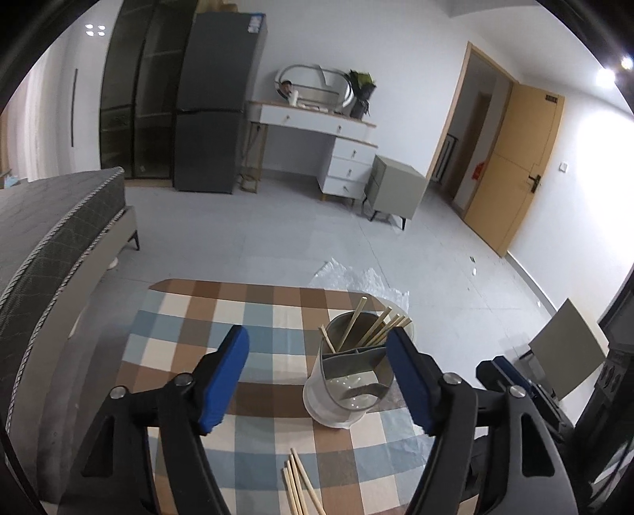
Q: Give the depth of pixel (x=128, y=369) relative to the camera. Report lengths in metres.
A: 0.32 metres
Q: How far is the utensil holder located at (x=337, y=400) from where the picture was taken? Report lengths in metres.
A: 0.28 metres
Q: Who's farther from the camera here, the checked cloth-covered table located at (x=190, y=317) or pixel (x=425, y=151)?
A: Pixel (x=425, y=151)
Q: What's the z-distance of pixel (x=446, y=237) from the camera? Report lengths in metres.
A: 2.10 metres
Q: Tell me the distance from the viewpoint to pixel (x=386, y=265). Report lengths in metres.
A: 1.45 metres
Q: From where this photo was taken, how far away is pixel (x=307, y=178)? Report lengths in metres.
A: 2.27 metres
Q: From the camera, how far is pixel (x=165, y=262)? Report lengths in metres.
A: 1.03 metres
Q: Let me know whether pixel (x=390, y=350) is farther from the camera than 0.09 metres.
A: Yes
